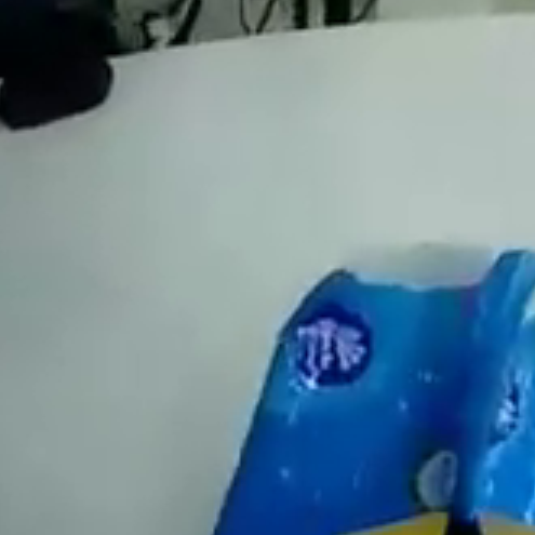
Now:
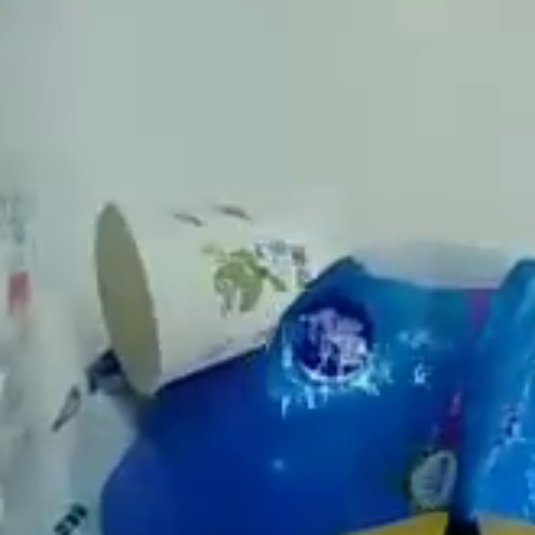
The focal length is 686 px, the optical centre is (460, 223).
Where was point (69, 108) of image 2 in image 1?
[433, 241]
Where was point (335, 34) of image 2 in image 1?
out of view
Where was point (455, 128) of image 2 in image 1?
out of view
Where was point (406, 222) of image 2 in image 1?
out of view
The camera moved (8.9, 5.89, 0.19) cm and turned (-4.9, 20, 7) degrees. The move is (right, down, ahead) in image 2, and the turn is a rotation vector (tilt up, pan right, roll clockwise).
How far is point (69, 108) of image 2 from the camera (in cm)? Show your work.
Match in image 1: (433, 241)
Lens distortion: too large to triangulate
Depth: about 37.1 cm
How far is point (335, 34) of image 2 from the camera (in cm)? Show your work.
Match in image 1: out of view, so can't triangulate
Depth: about 50.7 cm
